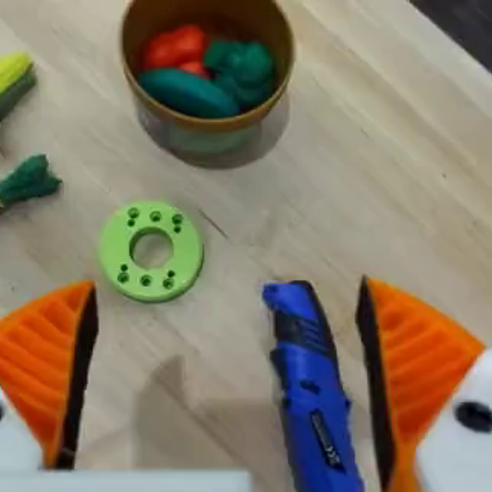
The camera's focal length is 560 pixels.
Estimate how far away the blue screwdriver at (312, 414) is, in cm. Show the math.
Real span ~ 5.1 cm
Edge pixels: (284, 420), (347, 408)
Apparent span = sqrt((347 - 284)**2 + (420 - 408)**2) = 64 px
Depth = focal length * real span / apparent span = 560 * 5.1 / 64 = 44.6 cm
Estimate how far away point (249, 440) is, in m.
0.471
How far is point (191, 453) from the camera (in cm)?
46.5
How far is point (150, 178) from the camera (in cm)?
51.2
